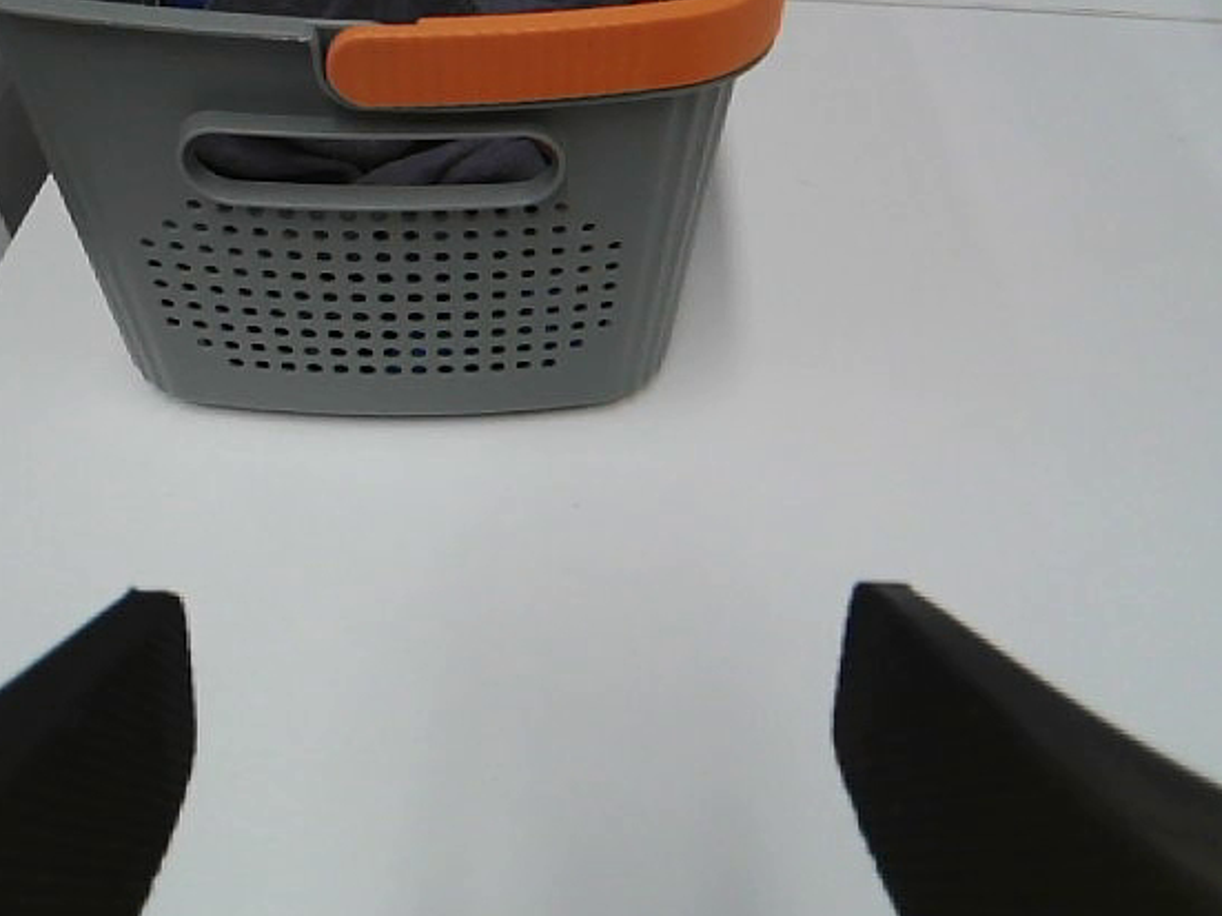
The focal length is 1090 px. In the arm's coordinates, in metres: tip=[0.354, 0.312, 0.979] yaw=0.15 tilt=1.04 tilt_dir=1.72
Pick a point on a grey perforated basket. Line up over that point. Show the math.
Grey perforated basket: pixel (282, 298)
Going straight down, the gripper lands: below the image
Error right in the image ≈ -0.079 m
Error up in the image ≈ 0.222 m
Image right, in the arm's axes = (cos(yaw), sin(yaw)) = (cos(0.15), sin(0.15)) = (0.989, 0.149)
Image up, in the arm's axes = (-sin(yaw), cos(yaw)) = (-0.149, 0.989)
Move = error right · image right + error up · image up = -0.079 · (0.989, 0.149) + 0.222 · (-0.149, 0.989) = (-0.111, 0.208) m
Target = tip + move = (0.354, 0.312) + (-0.111, 0.208) = (0.243, 0.520) m
Length of the move = √((-0.111)² + 0.208²) = 0.236 m
Lined up before the move (within 0.02 m)? 0.236 ≥ 0.02, so no
